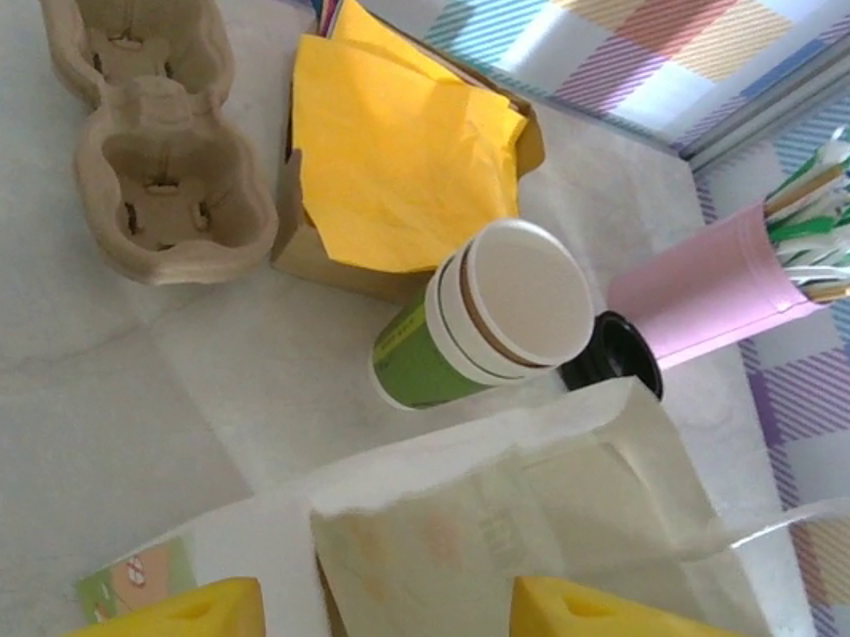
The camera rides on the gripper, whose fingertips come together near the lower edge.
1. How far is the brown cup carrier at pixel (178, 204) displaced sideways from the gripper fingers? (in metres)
Left 0.128 meters
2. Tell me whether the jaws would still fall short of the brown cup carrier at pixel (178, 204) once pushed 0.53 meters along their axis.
No
